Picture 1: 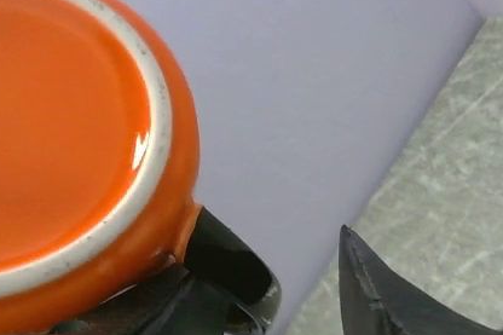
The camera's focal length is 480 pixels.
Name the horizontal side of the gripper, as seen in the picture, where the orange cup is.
Left
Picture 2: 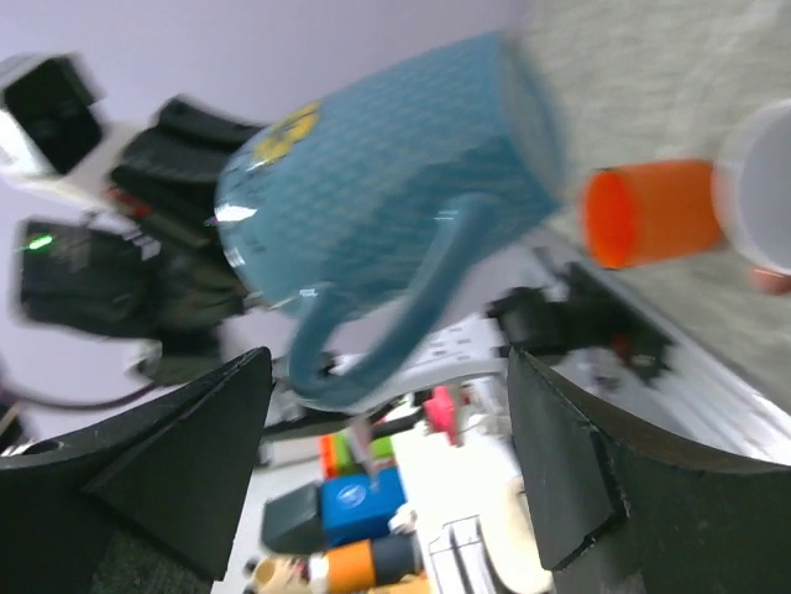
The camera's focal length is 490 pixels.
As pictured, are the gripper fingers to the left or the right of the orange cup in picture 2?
Left
